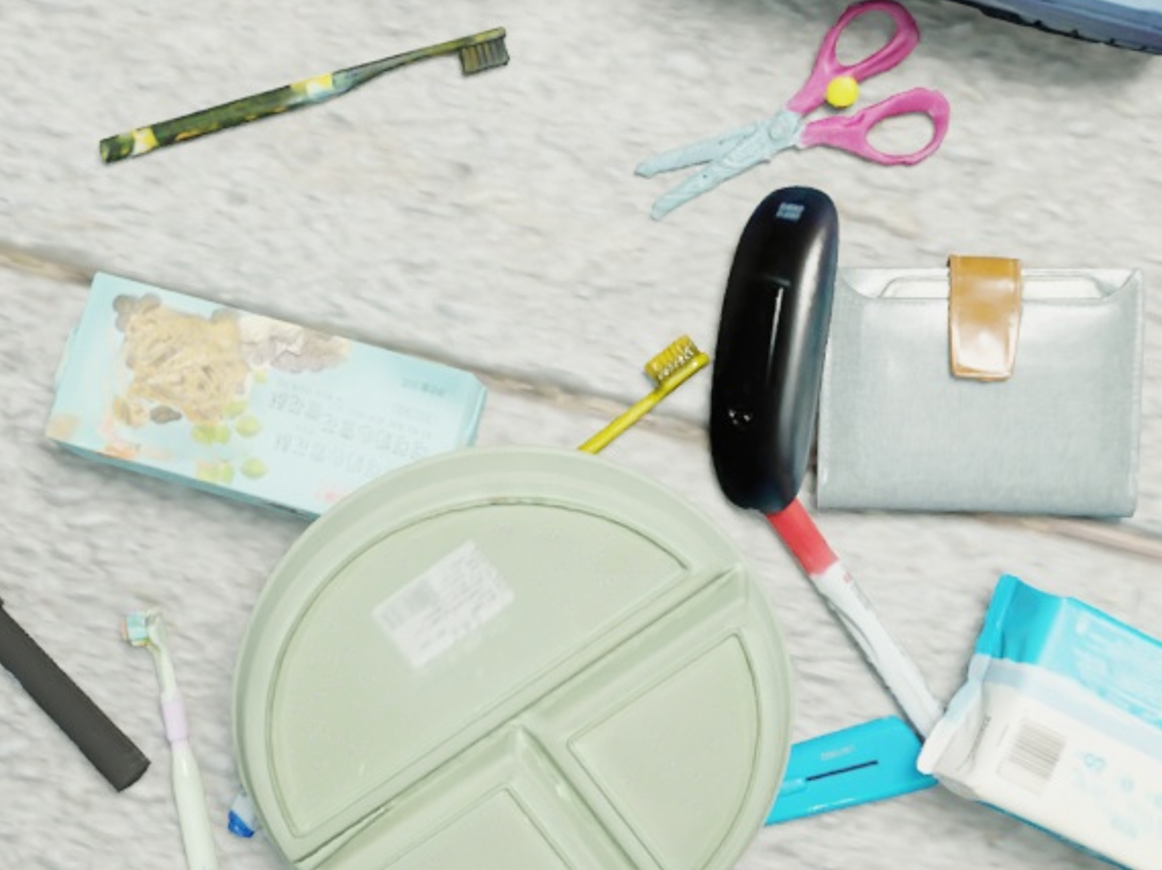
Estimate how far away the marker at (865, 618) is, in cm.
78.6
